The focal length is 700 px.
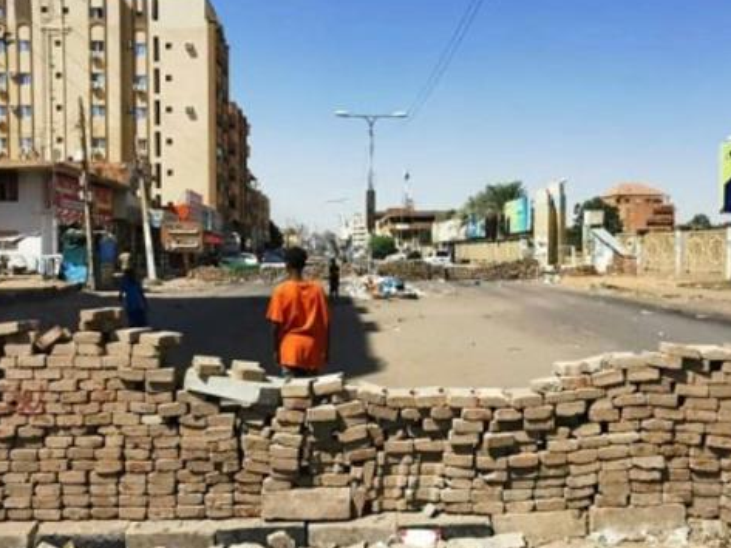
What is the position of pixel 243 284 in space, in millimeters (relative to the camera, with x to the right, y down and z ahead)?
(-6050, 540, 35411)

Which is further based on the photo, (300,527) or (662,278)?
(662,278)

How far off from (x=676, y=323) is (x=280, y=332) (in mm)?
12078

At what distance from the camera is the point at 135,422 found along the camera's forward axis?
15.8ft

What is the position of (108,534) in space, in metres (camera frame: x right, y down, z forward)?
(-1.64, 1.67, 4.60)

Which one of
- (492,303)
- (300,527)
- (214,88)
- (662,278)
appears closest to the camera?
(300,527)

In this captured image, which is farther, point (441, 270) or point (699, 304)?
point (441, 270)

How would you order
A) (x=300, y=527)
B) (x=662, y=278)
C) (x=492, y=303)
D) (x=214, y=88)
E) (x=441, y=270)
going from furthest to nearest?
(x=214, y=88) > (x=441, y=270) > (x=662, y=278) > (x=492, y=303) > (x=300, y=527)

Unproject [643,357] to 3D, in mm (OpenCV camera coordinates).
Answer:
(1897, 570, 4718)

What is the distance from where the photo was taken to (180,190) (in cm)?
6951

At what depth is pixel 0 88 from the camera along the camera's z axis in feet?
220

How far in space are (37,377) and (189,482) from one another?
124 cm

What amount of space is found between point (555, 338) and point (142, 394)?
9.29m

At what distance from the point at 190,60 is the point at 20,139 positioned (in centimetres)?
1740

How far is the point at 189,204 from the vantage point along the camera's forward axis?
2081 inches

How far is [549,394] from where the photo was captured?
15.5ft

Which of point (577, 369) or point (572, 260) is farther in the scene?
point (572, 260)

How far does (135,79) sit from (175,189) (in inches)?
447

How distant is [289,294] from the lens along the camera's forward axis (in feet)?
17.3

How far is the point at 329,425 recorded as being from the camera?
4702mm

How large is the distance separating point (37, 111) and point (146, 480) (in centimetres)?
7130

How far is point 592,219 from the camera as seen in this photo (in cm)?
4515

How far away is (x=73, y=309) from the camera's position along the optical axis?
1958 centimetres
